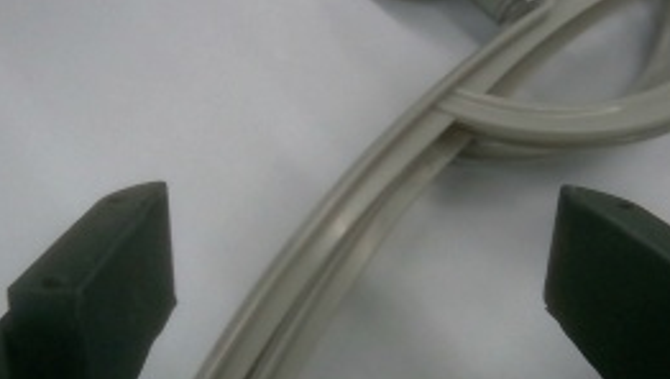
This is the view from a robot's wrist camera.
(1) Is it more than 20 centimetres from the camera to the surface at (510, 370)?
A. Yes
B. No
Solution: B.
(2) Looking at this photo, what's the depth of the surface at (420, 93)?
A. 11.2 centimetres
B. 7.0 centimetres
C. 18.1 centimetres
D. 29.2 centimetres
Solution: C.
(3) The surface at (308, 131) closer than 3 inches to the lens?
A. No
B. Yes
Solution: A.
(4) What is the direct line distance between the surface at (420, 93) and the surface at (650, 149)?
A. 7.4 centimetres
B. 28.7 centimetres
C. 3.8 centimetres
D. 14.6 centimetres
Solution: A.
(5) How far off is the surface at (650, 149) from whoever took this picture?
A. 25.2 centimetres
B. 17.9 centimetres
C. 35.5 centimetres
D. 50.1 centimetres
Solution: B.
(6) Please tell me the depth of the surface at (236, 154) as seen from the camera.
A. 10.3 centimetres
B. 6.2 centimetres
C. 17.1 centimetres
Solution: C.
